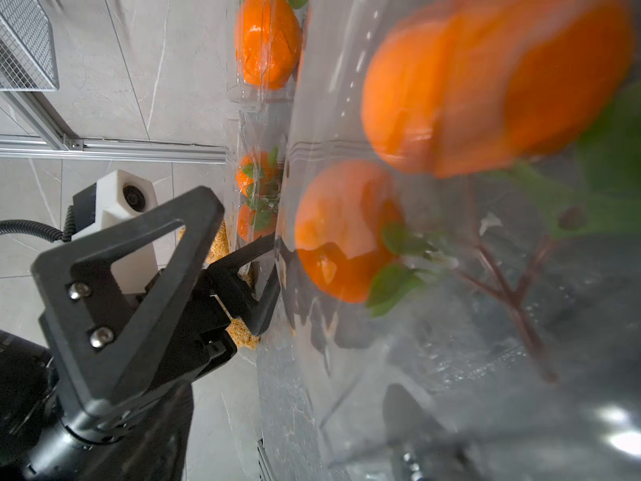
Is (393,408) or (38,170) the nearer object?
(393,408)

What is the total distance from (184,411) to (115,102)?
2.124ft

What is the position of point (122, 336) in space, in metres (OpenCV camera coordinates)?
(-0.074, 0.034, 0.093)

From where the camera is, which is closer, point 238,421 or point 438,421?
point 438,421

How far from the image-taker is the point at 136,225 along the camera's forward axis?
102 mm

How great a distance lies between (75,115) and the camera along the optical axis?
1.698 ft

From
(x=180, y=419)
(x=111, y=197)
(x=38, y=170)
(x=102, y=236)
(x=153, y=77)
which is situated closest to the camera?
(x=180, y=419)

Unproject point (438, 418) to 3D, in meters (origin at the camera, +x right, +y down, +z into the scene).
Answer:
(0.046, 0.066, 0.112)

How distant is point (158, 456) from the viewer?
5.9 centimetres

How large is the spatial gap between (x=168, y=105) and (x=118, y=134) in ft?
0.592

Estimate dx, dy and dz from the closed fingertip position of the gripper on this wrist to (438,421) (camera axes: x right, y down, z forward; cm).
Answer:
(5.5, 1.4, 1.5)

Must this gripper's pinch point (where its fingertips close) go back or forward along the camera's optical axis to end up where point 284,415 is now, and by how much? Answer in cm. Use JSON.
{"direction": "forward", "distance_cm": 33.6}

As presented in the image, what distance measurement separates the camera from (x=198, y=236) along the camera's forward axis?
0.099m

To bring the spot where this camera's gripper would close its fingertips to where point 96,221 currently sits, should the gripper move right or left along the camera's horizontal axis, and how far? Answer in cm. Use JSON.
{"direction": "left", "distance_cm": 12.9}

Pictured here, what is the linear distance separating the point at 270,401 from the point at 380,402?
1.389 feet

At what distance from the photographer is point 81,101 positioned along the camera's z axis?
0.487 m

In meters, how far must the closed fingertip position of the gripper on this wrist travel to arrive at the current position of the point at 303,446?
0.330

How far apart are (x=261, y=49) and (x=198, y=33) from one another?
27.5 centimetres

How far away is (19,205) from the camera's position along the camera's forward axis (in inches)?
21.33

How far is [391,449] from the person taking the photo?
8.7 cm

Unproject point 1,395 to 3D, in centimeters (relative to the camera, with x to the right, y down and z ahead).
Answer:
(-17.1, 7.8, 12.5)

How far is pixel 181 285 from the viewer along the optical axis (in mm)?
98

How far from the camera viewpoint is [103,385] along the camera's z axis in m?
0.086

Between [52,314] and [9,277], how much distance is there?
728mm

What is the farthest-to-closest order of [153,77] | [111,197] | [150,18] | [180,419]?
1. [153,77]
2. [150,18]
3. [111,197]
4. [180,419]

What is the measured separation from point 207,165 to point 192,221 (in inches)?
27.31

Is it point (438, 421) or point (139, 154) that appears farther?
point (139, 154)
